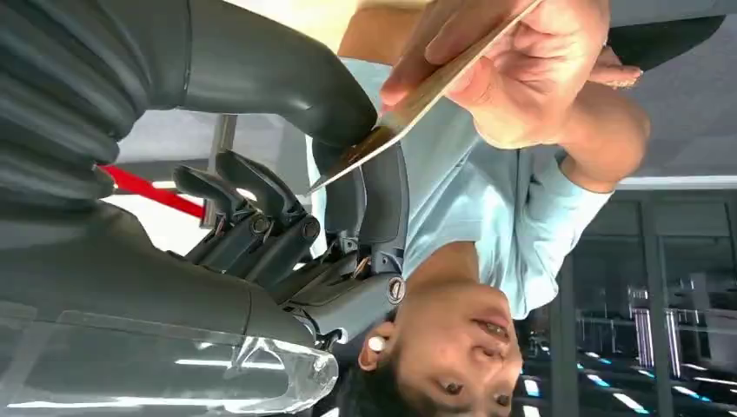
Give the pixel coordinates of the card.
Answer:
(425, 96)

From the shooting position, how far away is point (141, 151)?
9.157 feet

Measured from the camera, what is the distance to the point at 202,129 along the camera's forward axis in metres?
2.48

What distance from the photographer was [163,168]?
295.7 cm

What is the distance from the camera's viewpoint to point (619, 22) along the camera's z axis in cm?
45.0

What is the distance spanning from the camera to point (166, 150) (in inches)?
110.33
